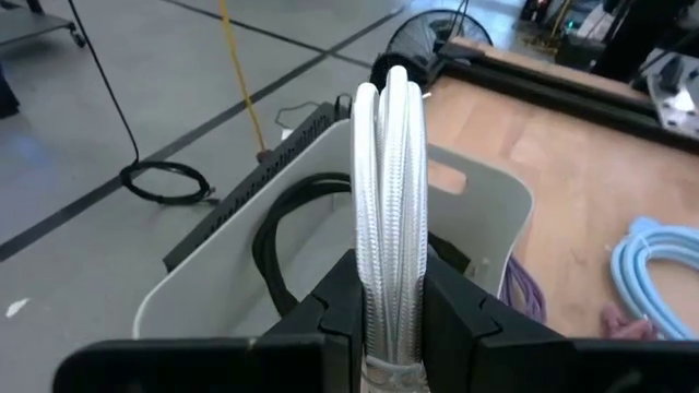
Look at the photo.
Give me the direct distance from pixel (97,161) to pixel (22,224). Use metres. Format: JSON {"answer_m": 0.39}
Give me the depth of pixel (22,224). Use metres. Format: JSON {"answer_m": 1.26}
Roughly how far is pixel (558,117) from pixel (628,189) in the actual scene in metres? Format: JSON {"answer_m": 0.14}
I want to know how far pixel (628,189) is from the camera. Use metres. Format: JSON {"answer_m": 0.37}
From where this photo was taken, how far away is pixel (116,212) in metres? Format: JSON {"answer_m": 1.34}
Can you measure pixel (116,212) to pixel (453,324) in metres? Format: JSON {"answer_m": 1.58}
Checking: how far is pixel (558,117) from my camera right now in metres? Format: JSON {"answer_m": 0.46}
